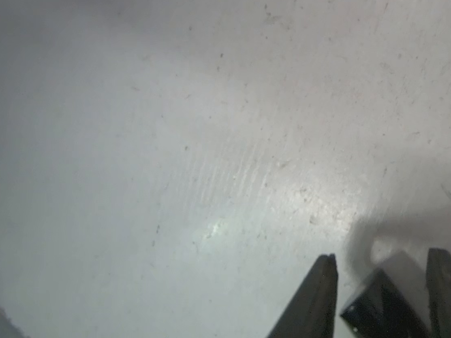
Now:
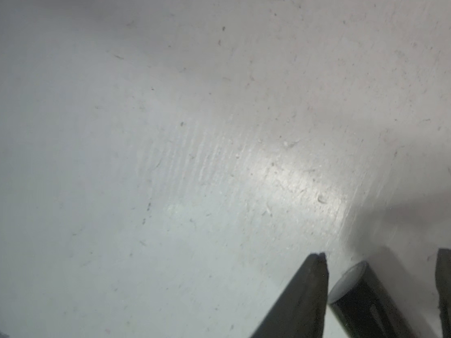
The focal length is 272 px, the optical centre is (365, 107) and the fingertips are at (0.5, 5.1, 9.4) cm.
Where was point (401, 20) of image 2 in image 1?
[385, 32]
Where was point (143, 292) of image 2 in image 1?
[152, 315]
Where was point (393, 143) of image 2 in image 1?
[382, 159]
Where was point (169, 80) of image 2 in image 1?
[175, 107]
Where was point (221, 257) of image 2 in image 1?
[220, 280]
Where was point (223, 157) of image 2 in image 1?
[222, 179]
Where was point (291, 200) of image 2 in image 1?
[284, 222]
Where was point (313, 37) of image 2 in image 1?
[301, 57]
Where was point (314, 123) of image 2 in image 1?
[304, 141]
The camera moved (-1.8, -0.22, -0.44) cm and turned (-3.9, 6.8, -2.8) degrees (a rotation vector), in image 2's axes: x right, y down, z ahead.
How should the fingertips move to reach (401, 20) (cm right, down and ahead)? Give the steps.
Match in image 1: (385, 32)
Lens distortion: small
With the camera's turn undone = (385, 32) rotated by (3.9, -6.8, 2.8) degrees = (357, 12)
Parallax in x = 357 - 401 = -44 px
Pixels from centre = 357 - 365 = -8 px
Depth = (focal length * move right - pixels from centre * move ahead) / parallax = (272 * (-1.8) - (-8) * (-0.44)) / (-44) = (-489.6 - 3.52) / (-44) = -493.12 / (-44) = 11.2 cm
Right of the camera: about 1.5 cm
Down from the camera: about -3.4 cm
Offset = (right, down, depth) - fingertips = (1.5, -3.4, 11.2) - (0.5, 5.1, 9.4) = (1.0, -8.5, 1.8) cm
Between the fingers? no
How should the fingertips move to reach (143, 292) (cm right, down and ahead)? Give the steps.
Match in image 1: (152, 315)
Lens distortion: small
With the camera's turn undone = (152, 315) rotated by (3.9, -6.8, 2.8) degrees = (97, 296)
Parallax in x = 97 - 143 = -46 px
Pixels from centre = 97 - 365 = -268 px
Depth = (focal length * move right - pixels from centre * move ahead) / parallax = (272 * (-1.8) - (-268) * (-0.44)) / (-46) = (-489.6 - 117.92) / (-46) = -607.52 / (-46) = 13.2 cm
Right of the camera: about -10.9 cm
Down from the camera: about 8.4 cm
Offset = (right, down, depth) - fingertips = (-10.9, 8.4, 13.2) - (0.5, 5.1, 9.4) = (-11.4, 3.3, 3.8) cm
Between the fingers? no
